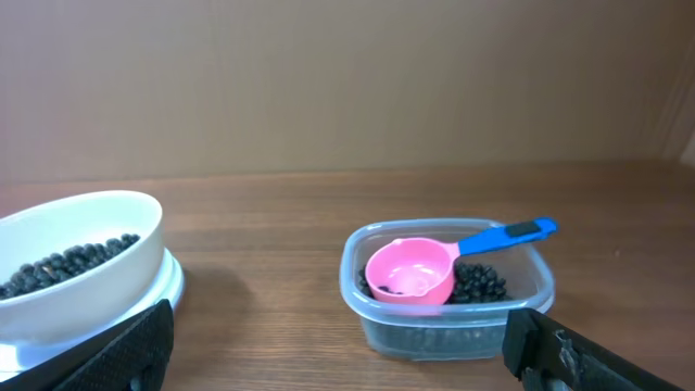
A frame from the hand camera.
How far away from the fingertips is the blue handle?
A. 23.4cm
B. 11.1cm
A

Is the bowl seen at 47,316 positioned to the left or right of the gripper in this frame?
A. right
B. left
B

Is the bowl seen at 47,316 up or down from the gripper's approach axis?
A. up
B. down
B

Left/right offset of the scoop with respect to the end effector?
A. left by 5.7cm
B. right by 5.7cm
B

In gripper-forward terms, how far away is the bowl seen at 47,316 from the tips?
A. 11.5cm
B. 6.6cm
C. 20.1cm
A

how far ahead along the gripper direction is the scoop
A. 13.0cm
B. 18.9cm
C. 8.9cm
B

